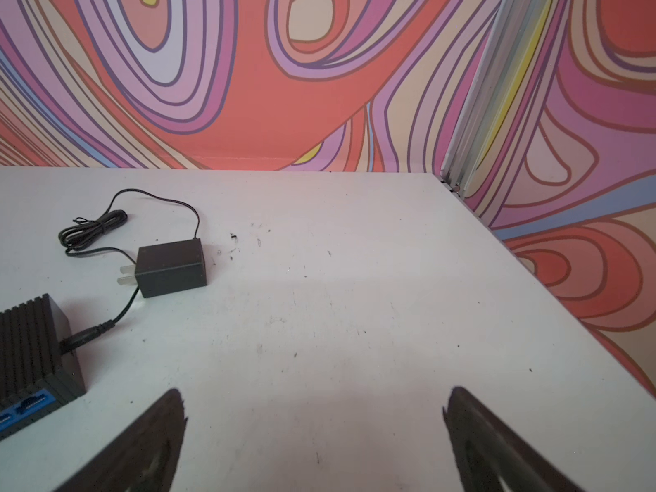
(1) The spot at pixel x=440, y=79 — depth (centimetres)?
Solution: Approx. 41.6 centimetres.
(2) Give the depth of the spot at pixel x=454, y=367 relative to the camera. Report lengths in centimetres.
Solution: Approx. 20.5 centimetres.
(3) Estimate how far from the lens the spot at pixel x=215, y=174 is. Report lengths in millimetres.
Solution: Approx. 382 millimetres.
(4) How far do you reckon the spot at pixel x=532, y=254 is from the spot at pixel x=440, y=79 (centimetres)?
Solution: Approx. 26.1 centimetres.
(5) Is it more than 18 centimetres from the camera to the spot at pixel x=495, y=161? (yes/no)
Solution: Yes.
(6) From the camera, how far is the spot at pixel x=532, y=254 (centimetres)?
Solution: Approx. 36.9 centimetres.
